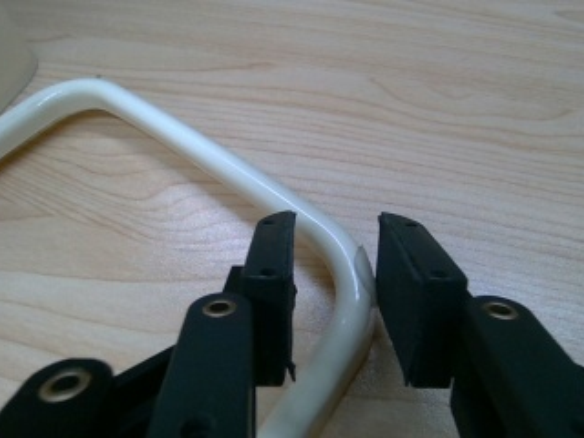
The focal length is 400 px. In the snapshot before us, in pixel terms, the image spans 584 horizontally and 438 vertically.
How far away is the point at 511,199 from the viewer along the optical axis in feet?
0.43

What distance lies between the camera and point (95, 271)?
135 millimetres

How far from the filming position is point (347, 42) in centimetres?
18.0

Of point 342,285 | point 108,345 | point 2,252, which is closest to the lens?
point 342,285

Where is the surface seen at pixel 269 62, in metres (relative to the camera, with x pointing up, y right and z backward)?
(0.070, -0.010, -0.179)

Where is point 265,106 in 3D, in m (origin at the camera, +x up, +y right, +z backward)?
(0.047, -0.011, -0.165)

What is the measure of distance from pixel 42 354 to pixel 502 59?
0.20 m

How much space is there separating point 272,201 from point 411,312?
0.05 meters

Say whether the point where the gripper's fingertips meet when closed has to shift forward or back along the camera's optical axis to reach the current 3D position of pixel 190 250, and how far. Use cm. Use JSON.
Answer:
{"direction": "forward", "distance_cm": 2.3}

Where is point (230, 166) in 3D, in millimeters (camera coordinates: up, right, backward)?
(16, -19, -125)

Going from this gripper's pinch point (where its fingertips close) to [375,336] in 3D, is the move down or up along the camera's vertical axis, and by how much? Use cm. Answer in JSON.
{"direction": "down", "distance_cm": 2.2}

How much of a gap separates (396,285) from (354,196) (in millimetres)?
60

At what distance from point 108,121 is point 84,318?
8.7cm

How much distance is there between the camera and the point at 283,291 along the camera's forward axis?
0.07 m

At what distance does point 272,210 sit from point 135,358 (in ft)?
0.20

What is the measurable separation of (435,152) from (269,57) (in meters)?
0.09

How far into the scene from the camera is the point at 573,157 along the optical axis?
136 millimetres

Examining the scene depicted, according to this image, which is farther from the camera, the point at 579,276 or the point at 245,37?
the point at 245,37

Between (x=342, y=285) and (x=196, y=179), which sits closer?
(x=342, y=285)

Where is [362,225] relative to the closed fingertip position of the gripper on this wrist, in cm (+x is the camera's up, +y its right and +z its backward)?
(0.4, 1.1, -1.8)

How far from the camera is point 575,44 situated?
0.538 ft

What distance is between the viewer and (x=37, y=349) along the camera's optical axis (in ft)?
0.41

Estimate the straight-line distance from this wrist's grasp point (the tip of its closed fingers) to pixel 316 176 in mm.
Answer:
39

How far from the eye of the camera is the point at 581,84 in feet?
0.50

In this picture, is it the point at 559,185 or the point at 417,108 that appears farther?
the point at 417,108

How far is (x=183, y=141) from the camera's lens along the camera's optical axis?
14.2 cm

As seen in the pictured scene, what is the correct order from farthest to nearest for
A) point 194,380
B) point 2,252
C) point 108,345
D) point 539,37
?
point 539,37, point 2,252, point 108,345, point 194,380
